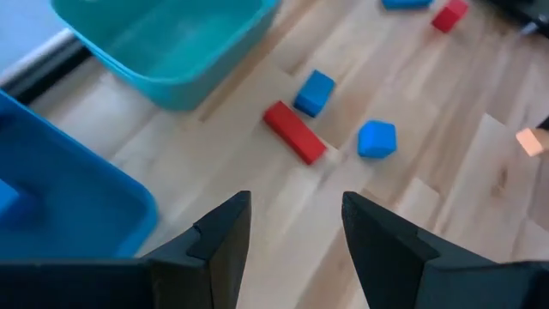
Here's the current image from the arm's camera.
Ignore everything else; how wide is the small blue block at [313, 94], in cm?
3.0 cm
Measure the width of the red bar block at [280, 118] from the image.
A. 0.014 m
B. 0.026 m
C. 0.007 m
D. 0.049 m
B
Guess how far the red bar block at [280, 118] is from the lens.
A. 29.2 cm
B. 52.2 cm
A
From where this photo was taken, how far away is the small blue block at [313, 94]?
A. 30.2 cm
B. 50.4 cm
A
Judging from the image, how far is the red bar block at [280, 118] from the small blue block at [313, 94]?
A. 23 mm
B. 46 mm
B
